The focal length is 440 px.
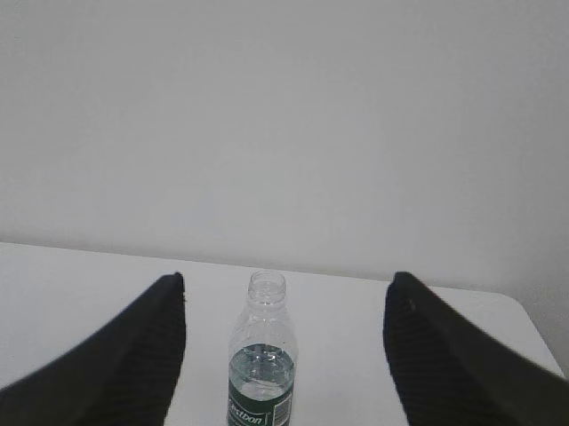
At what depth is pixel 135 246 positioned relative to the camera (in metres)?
0.679

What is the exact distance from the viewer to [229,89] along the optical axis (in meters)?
0.552

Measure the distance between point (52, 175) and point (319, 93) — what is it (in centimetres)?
40.3

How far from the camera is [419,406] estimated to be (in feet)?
0.313

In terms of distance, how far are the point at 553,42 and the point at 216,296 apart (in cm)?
50.6

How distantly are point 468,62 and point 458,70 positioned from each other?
0.013 metres

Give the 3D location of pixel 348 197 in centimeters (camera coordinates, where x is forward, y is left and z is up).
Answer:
(60.6, -8.7, 0.0)

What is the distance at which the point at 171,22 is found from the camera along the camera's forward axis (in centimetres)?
52.2

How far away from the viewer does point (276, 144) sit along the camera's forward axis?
581mm

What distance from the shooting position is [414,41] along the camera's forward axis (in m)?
0.506

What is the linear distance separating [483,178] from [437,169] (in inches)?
2.36

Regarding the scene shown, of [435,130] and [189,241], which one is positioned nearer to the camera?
[435,130]

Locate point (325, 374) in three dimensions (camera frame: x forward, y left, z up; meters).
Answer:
(0.477, -0.043, -0.194)

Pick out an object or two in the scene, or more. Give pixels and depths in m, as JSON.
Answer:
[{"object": "bottle", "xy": [262, 356], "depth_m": 0.343}]

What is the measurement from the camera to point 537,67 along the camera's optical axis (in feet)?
1.664

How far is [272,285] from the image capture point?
0.334m

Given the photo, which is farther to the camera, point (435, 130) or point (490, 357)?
point (435, 130)
